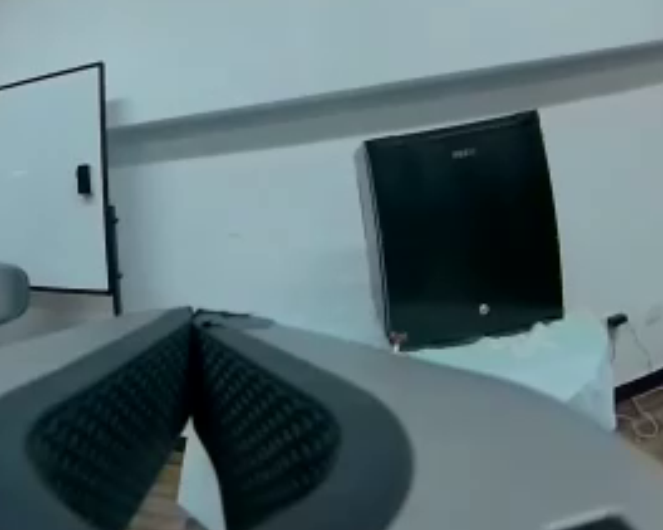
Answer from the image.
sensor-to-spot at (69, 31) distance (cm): 117
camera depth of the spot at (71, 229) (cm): 118
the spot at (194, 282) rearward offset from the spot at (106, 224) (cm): 35
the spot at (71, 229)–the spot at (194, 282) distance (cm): 55
